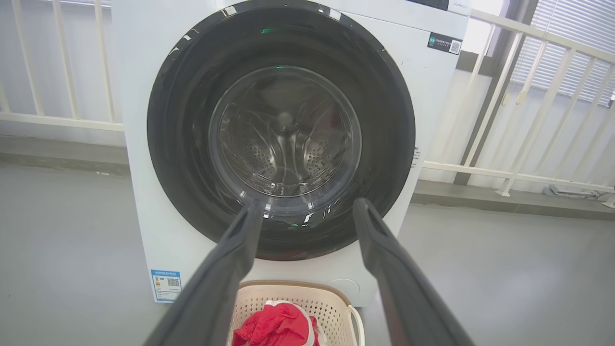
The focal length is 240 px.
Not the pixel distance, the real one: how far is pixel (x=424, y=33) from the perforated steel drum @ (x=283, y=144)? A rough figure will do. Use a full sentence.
The Euclidean distance from pixel (x=424, y=33) to the perforated steel drum @ (x=283, y=144) measures 34cm.
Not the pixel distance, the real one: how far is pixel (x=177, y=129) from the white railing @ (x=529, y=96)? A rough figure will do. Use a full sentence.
The Euclidean distance from pixel (x=177, y=129) to the white railing @ (x=529, y=96) measures 193cm.
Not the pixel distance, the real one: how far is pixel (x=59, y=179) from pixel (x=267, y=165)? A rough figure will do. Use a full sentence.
The Euclidean distance from pixel (x=59, y=179) to pixel (x=267, y=165) measures 141cm.
